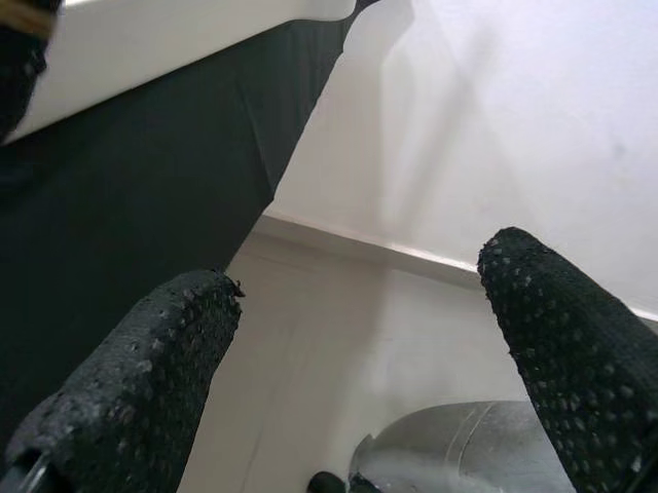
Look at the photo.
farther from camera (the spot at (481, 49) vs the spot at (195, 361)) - the spot at (481, 49)
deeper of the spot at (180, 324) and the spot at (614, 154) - the spot at (614, 154)
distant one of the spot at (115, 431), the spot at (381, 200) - the spot at (381, 200)
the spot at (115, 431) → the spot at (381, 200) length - 86 cm
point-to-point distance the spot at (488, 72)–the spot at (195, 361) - 72 cm
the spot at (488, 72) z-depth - 67 cm
